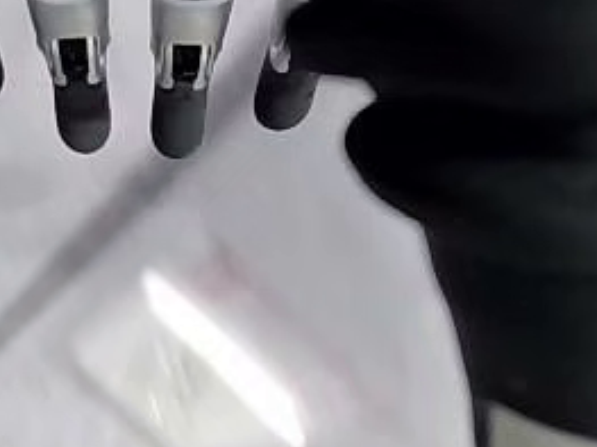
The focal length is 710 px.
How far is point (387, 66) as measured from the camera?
70 mm

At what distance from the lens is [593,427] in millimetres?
80

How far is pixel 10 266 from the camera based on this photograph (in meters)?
0.471

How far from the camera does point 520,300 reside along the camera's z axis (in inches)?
2.99

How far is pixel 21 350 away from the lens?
0.531 m

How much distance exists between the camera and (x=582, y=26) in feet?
0.196

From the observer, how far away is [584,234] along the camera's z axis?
0.227 ft

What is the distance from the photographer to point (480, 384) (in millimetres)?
89

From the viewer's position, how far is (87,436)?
0.574m
